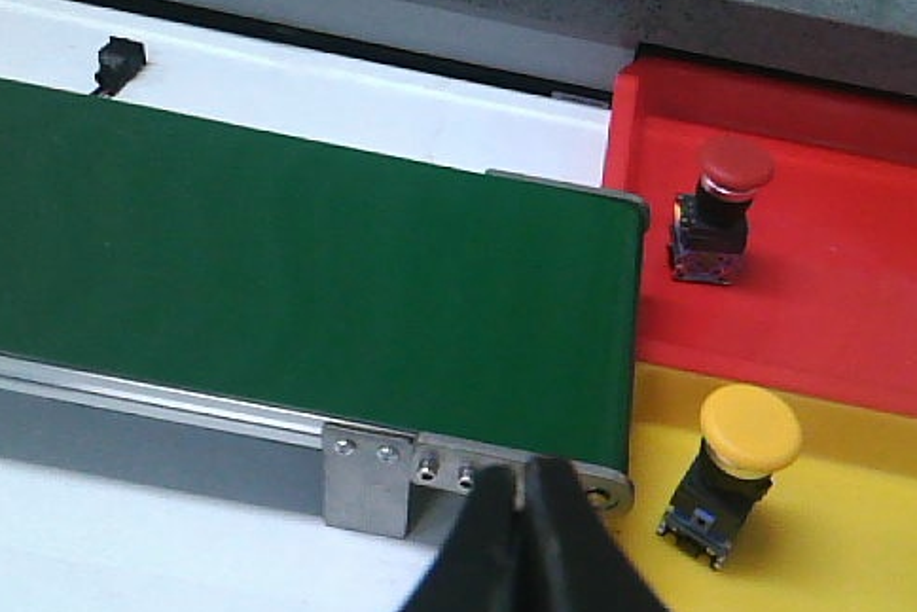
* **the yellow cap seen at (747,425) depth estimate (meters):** 0.345
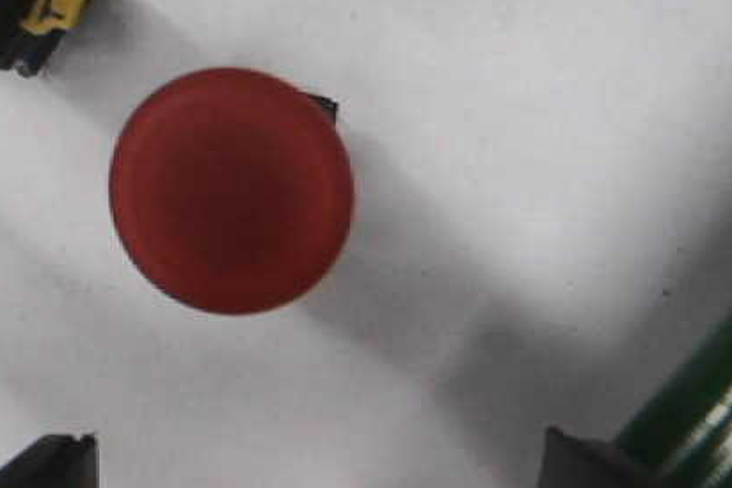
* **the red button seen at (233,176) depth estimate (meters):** 0.134
